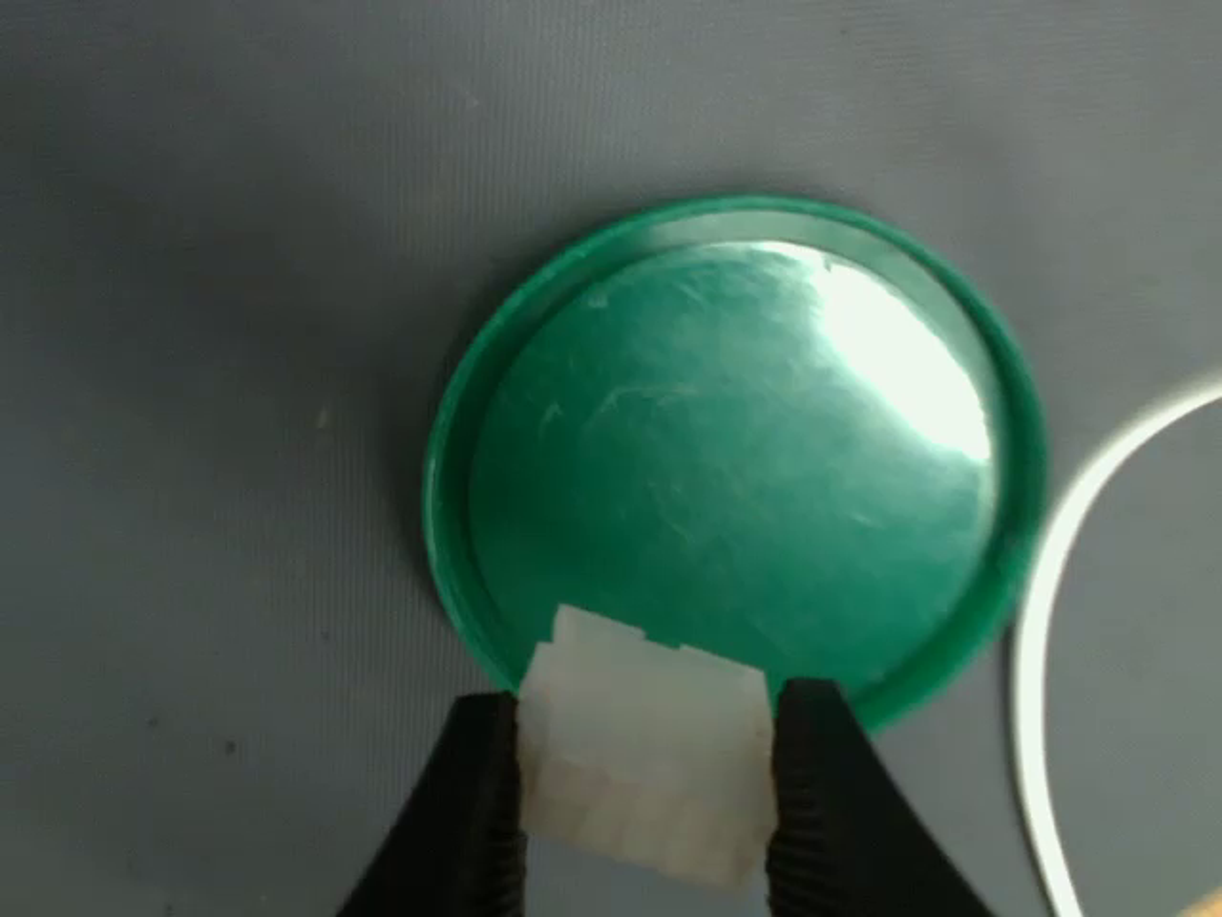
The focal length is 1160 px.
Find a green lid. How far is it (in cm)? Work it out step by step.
Pixel: (736, 449)
Endpoints: (433, 421), (1045, 486)
Span in pixels = sqrt((1045 - 433)^2 + (486 - 421)^2) = 615 px
Physical span: about 8.8 cm
Distance from the camera = focal length * physical span / span in pixels = 1160 * 8.8 / 615 = 16.6 cm
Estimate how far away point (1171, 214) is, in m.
0.157
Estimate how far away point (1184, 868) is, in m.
0.194
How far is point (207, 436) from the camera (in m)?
0.166
